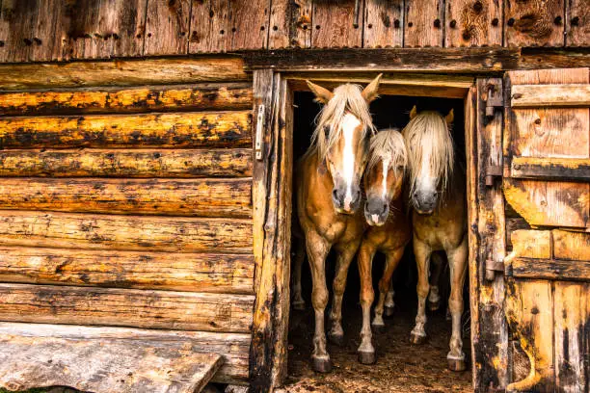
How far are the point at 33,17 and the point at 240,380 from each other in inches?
161

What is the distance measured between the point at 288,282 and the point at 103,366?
1610 mm

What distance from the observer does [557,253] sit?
3.11m

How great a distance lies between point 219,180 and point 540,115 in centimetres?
266

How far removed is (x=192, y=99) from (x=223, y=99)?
31cm

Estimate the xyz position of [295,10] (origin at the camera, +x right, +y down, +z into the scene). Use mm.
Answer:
(4, -1652, 3824)

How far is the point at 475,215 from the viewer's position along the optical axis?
351 centimetres

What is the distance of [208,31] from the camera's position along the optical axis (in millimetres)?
3961

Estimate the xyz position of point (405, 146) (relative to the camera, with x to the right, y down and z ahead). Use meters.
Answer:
(1.05, -0.47, 4.12)

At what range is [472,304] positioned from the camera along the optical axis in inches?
138

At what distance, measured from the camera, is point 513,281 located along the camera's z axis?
3197 mm

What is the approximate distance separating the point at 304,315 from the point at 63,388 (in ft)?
9.56

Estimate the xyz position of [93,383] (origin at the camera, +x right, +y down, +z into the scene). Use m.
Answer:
(-1.46, 1.36, 3.14)

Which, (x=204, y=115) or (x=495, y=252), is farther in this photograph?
(x=204, y=115)

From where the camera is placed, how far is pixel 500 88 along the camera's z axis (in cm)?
348

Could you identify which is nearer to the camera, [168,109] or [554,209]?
[554,209]

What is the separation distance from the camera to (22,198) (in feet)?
14.0

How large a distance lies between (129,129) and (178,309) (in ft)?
5.81

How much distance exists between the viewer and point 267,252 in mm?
3691

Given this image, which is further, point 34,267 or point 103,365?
point 34,267

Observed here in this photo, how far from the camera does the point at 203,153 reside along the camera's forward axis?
397 centimetres
